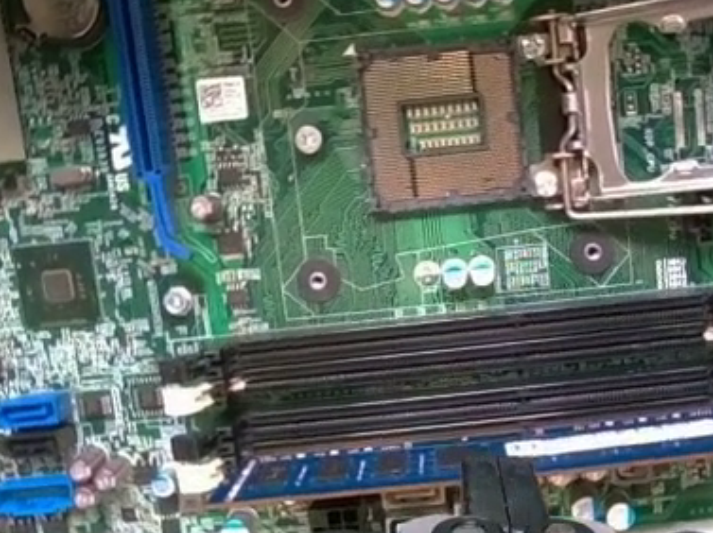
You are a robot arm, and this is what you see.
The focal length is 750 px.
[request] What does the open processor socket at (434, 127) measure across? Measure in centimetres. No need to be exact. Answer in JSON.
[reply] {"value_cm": 4}
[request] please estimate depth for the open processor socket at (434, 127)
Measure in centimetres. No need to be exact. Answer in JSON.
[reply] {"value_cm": 20}
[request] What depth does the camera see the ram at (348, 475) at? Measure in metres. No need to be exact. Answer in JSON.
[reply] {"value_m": 0.19}
